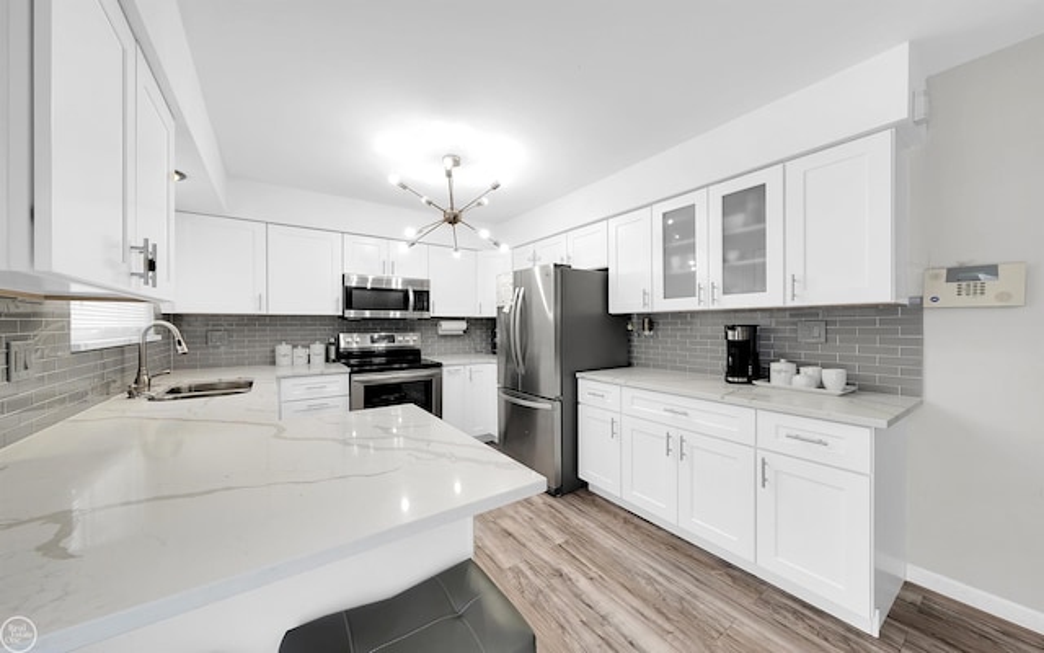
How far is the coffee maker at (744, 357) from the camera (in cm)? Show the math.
Edge pixels: (742, 324), (742, 383)
Real size ≈ 37.4 cm
Size in pixels = 383 − 324 = 59 px
Focal length ≈ 380 px
Distance = focal length × real size ÷ size in pixels = 380 × 37.4 ÷ 59 = 240.9 cm
